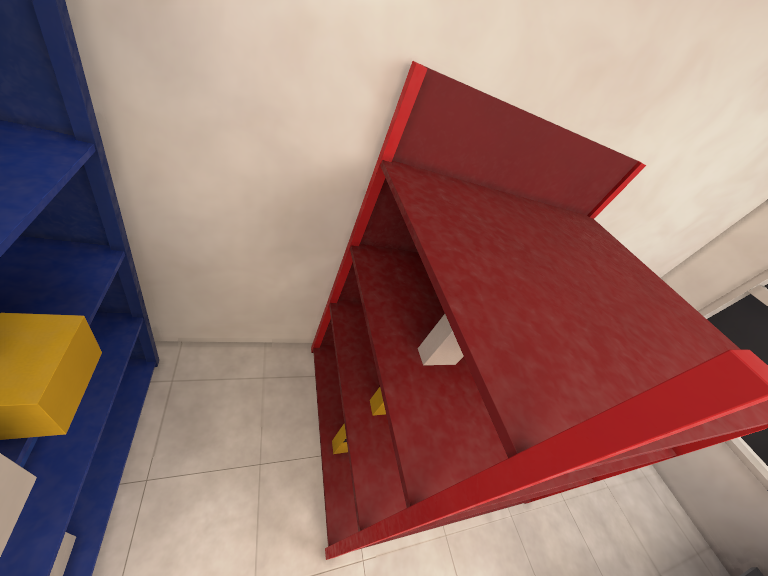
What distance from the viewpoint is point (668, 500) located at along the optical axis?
267.4 centimetres

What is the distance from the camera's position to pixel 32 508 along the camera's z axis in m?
1.03

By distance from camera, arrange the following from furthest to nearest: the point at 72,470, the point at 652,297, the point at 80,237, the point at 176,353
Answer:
the point at 176,353, the point at 652,297, the point at 80,237, the point at 72,470

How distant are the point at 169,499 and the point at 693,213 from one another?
391.3 centimetres

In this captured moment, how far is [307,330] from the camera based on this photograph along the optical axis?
2.34 metres

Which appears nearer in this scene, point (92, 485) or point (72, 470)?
point (72, 470)

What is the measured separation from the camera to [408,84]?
1.15 meters

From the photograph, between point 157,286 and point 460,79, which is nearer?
point 460,79

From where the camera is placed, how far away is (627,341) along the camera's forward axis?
3.340 ft

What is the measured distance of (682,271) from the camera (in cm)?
280.7

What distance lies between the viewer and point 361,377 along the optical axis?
67.16 inches

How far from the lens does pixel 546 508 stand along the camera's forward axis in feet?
7.31

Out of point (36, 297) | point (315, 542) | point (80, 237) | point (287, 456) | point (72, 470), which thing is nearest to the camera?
point (36, 297)

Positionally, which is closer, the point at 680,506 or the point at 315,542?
the point at 315,542

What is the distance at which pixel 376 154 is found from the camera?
142.5 centimetres

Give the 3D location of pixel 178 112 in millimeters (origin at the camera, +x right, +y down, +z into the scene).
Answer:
(-776, -663, 1139)

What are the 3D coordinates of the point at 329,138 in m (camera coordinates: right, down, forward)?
(-0.240, -0.657, 1.326)

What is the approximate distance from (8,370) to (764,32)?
10.090 feet

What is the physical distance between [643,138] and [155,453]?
10.564ft

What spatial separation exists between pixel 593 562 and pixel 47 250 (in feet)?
11.66

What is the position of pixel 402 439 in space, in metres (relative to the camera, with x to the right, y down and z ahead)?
(0.063, 0.517, 1.030)

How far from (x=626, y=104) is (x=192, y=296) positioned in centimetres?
258.8

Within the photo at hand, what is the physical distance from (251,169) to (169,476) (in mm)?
1653
